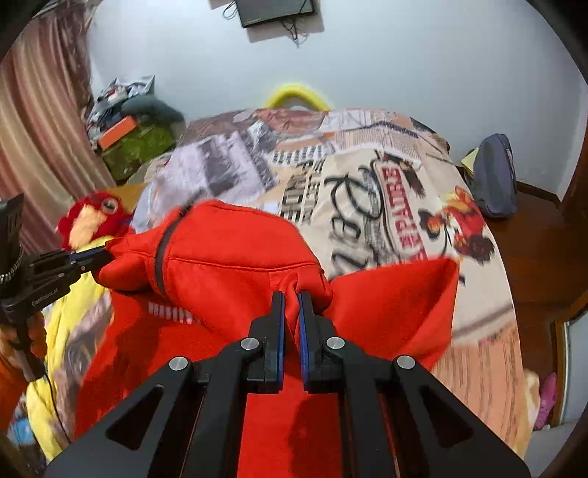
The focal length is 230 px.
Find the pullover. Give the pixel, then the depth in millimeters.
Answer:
(235, 253), 148 millimeters

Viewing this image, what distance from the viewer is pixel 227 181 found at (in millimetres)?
482

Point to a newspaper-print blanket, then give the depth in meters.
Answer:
(367, 177), 0.363 meters

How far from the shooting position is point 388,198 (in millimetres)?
354

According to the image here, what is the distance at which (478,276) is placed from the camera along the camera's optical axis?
254 mm

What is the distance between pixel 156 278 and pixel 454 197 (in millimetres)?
479

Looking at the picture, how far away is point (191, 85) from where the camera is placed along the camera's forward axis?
116.3 centimetres

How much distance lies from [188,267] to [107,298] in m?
0.415

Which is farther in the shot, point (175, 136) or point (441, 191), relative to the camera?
point (175, 136)

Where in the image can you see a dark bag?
(492, 181)

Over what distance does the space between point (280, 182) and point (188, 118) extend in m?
1.412

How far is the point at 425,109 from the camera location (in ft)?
3.014

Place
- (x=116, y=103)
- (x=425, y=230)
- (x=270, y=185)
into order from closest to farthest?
(x=425, y=230)
(x=270, y=185)
(x=116, y=103)

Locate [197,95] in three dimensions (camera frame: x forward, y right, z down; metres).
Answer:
(1.220, -0.608, -1.007)

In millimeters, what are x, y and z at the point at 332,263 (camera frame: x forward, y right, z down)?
(268, 55, 25)

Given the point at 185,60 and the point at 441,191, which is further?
the point at 185,60

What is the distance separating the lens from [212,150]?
50.6cm

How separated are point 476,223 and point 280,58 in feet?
4.026

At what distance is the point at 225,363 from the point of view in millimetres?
62

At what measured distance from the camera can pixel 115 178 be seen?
1375mm
